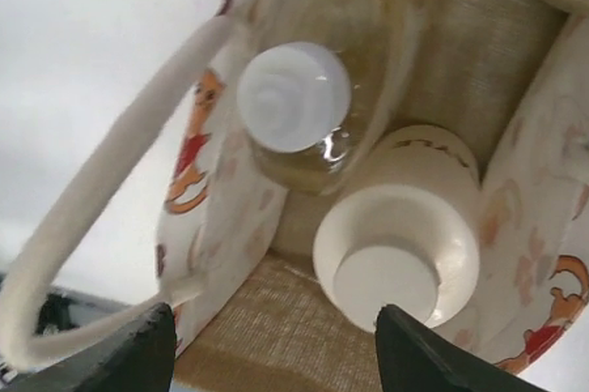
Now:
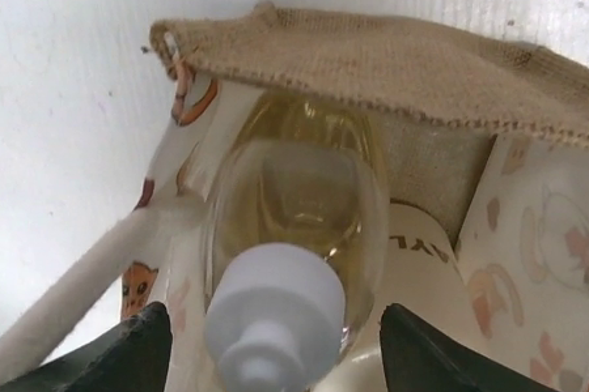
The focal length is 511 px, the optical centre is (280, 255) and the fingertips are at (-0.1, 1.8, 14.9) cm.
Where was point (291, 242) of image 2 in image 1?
[313, 42]
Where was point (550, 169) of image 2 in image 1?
[560, 73]
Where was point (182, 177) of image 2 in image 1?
[255, 10]
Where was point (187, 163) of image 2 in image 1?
out of view
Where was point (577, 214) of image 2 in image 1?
[574, 109]
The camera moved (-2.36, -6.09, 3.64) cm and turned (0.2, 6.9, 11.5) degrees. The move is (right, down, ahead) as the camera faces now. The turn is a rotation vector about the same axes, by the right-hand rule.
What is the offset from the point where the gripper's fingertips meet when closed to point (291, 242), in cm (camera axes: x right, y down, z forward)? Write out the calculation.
In image 1: (313, 42)
Lens distortion: small
Without the rotation = (313, 42) rotated by (-0.2, -6.9, -11.5) degrees = (209, 47)
Disparity in y = 47 - 242 = -195 px
Pixels from centre = 47 - 255 = -208 px
Depth = (focal length * move down - pixels from centre * move ahead) / disparity = (511 * (-6.09) - (-208) * 3.64) / (-195) = (-3111.99 - (-757.12)) / (-195) = -2354.87 / (-195) = 12.1 cm
Right of the camera = (x - centre x) * depth / focal length = (291 - 280) * 12.1 / 511 = 0.3 cm
Down from the camera = (y - centre y) * depth / focal length = (242 - 255) * 12.1 / 511 = -0.3 cm
Offset = (right, down, depth) - fingertips = (0.3, -0.3, 12.1) - (-0.1, 1.8, 14.9) = (0.4, -2.1, -2.8) cm
Between the fingers? no
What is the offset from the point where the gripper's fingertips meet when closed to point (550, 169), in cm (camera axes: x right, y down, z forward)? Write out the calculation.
In image 1: (560, 73)
Lens distortion: small
Without the rotation = (560, 73) rotated by (-0.2, -6.9, -11.5) degrees = (446, 41)
Disparity in y = 41 - 169 = -128 px
Pixels from centre = 41 - 255 = -214 px
Depth = (focal length * move down - pixels from centre * move ahead) / disparity = (511 * (-6.09) - (-214) * 3.64) / (-128) = (-3111.99 - (-778.96)) / (-128) = -2333.03 / (-128) = 18.2 cm
Right of the camera = (x - centre x) * depth / focal length = (550 - 280) * 18.2 / 511 = 9.6 cm
Down from the camera = (y - centre y) * depth / focal length = (169 - 255) * 18.2 / 511 = -3.1 cm
Offset = (right, down, depth) - fingertips = (9.6, -3.1, 18.2) - (-0.1, 1.8, 14.9) = (9.7, -4.9, 3.3) cm
Between the fingers? no
